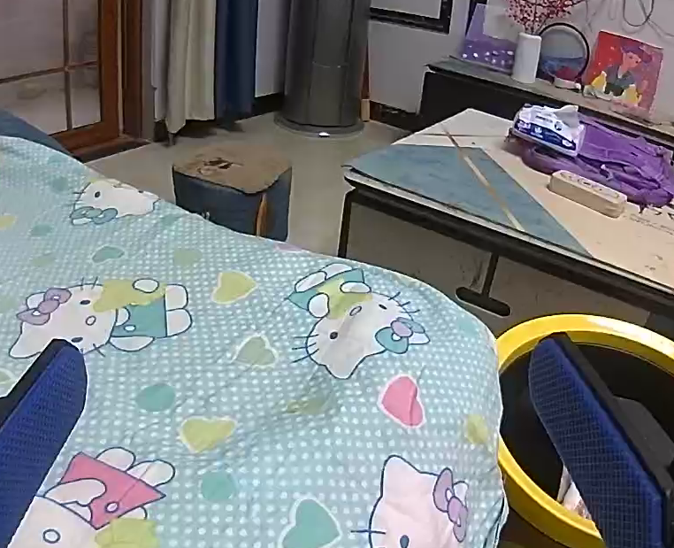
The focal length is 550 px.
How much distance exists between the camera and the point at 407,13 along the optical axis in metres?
2.367

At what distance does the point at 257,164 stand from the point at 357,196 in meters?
0.569

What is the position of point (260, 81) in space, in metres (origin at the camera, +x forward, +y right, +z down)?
(2.473, -0.363, -0.918)

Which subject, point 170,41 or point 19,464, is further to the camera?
point 170,41

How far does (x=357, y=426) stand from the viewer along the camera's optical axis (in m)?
0.282

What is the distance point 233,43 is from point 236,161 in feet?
2.945

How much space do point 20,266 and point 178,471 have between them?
0.237 m

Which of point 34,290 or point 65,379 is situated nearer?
point 65,379

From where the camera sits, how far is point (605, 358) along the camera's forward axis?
0.500 meters

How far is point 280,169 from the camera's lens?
1.480 meters

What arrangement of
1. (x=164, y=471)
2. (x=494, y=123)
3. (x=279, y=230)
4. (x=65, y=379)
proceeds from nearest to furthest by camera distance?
1. (x=65, y=379)
2. (x=164, y=471)
3. (x=494, y=123)
4. (x=279, y=230)

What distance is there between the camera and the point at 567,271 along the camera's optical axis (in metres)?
0.830

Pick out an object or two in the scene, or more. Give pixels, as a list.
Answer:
- cartoon-cat quilt (90, 344)

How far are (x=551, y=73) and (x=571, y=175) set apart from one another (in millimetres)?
1291

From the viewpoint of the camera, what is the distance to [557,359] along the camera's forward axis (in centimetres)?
10.1

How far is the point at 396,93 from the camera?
2.590 m

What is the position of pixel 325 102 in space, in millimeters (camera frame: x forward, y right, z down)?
(2433, -47, -790)

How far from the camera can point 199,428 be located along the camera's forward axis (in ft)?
0.926
